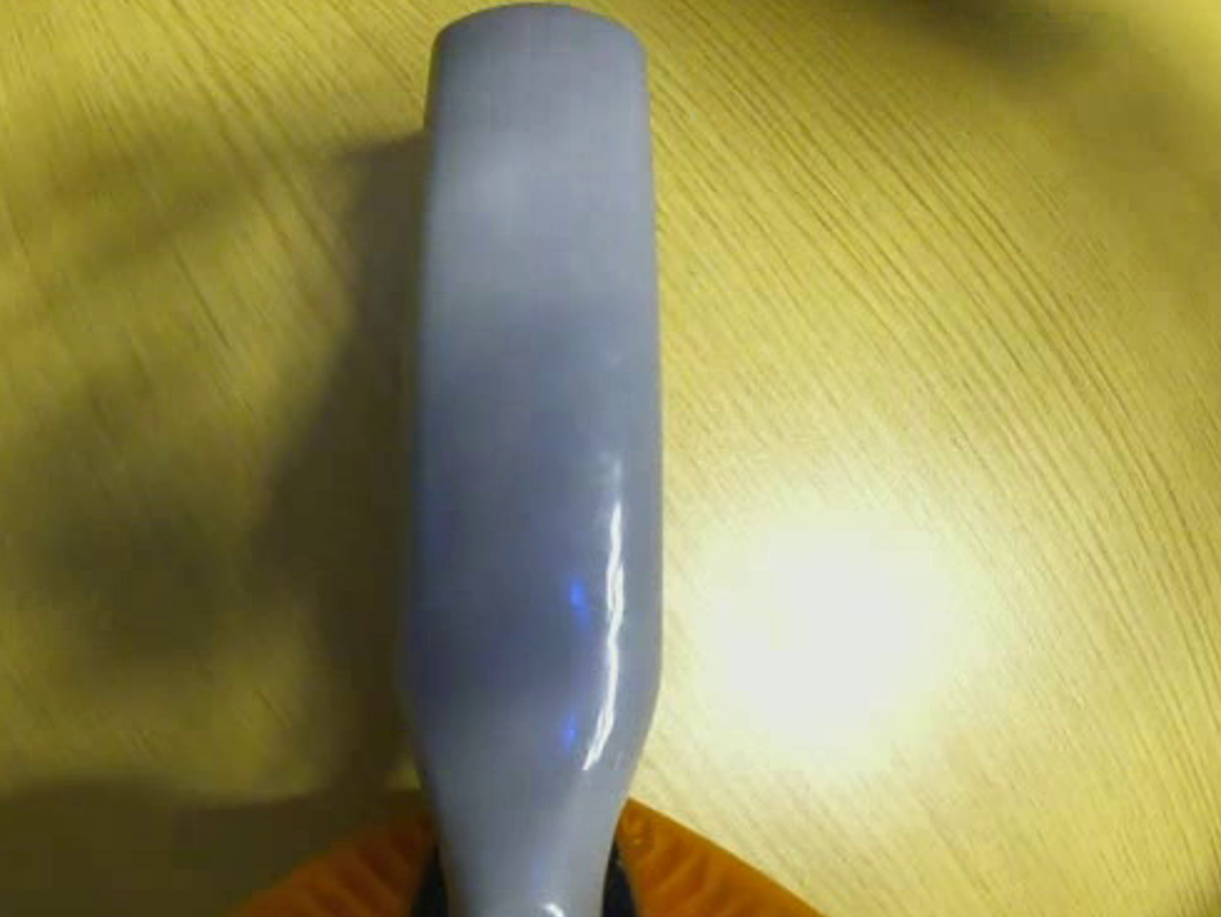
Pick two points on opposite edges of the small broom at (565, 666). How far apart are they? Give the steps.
Real size ≈ 3.3 cm
Opposite edges: (402, 666), (661, 666)
Size in the image = 661 − 402 = 259 px
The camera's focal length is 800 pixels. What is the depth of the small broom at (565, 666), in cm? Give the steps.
Depth = focal length × real size / size in the image = 800 × 3.3 / 259 = 10.2 cm
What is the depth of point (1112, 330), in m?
0.15
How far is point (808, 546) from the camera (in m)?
0.13
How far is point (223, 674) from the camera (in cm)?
11.3
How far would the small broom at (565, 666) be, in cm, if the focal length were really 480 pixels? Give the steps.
Depth = focal length × real size / size in the image = 480 × 3.3 / 259 = 6.1 cm
